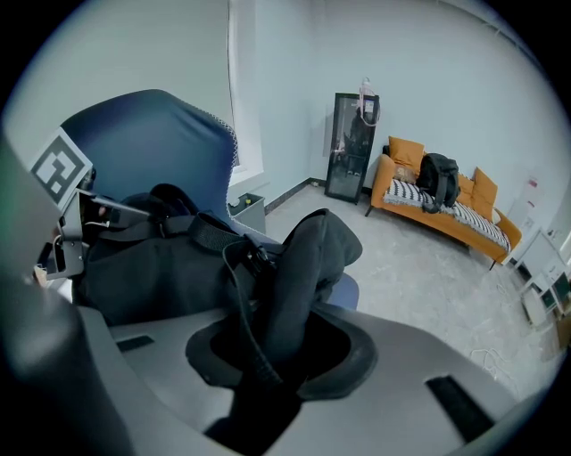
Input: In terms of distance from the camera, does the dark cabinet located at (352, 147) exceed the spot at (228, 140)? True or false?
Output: True
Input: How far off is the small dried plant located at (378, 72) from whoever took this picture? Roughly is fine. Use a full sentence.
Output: I'd need a view that shows the small dried plant, and this one doesn't.
